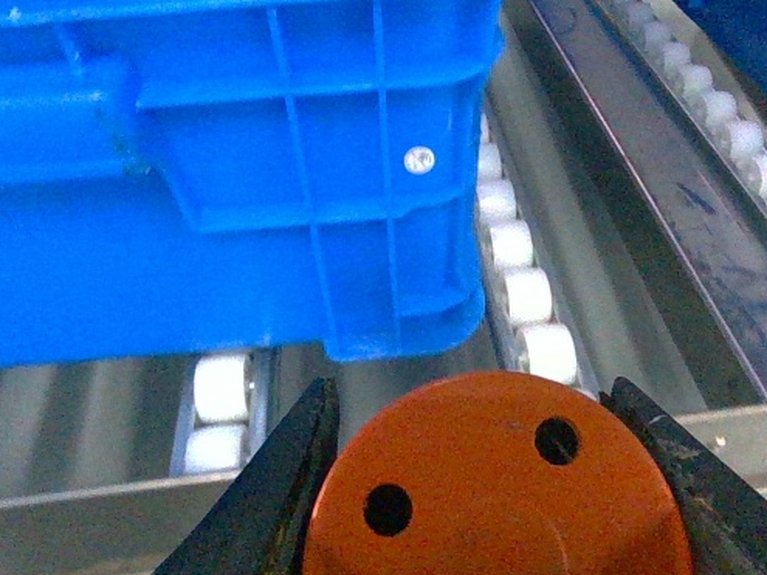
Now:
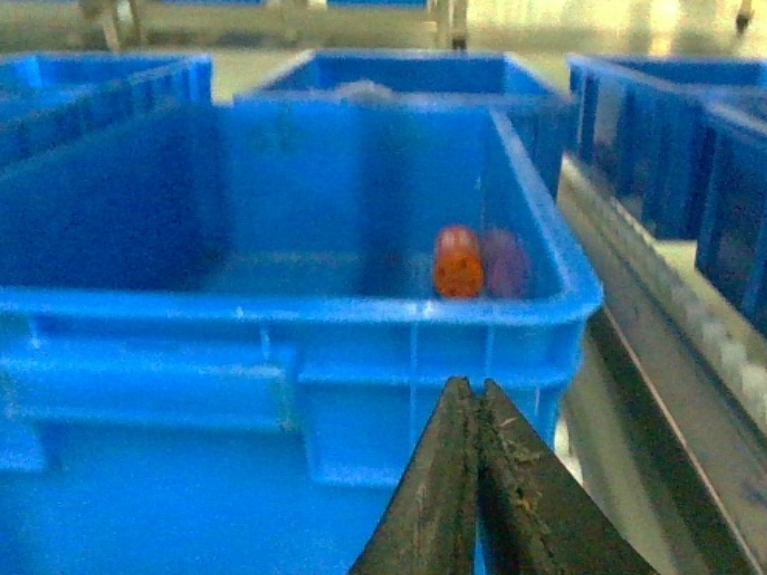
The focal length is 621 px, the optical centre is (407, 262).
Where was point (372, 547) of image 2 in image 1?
on the gripper
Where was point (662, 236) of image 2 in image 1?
out of view
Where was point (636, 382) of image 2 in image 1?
[572, 95]
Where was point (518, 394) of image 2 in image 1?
[425, 97]
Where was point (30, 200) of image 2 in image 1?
out of view
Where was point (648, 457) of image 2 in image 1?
[584, 173]
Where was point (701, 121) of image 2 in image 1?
out of view
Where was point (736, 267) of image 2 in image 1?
out of view
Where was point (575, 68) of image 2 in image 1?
out of view
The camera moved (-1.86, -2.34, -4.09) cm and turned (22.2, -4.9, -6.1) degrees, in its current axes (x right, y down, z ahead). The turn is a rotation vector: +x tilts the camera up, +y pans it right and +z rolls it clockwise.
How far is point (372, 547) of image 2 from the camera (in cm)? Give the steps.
Match in image 1: it moves with the camera, so can't triangulate
Estimated depth ≈ 6.6 cm
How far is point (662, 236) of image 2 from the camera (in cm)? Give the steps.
Match in image 1: out of view, so can't triangulate
Estimated depth ≈ 70.5 cm
